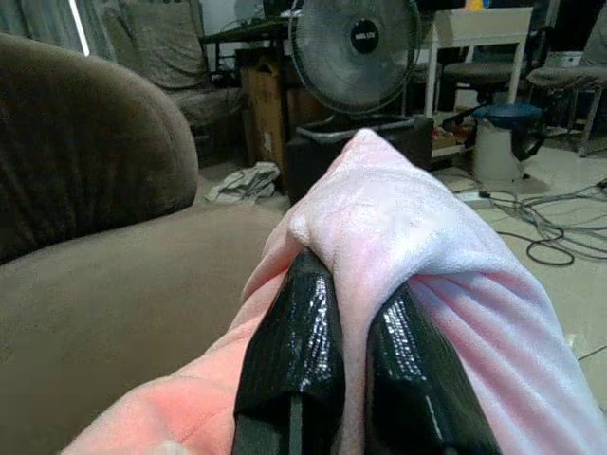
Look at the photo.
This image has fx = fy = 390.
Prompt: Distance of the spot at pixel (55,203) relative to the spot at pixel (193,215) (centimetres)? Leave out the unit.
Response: 20.0

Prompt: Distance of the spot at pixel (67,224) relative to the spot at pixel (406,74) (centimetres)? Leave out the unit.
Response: 113.6

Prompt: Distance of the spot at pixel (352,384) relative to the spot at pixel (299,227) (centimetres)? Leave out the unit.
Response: 3.7

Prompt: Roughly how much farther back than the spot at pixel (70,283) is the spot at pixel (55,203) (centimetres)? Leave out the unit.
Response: 14.4

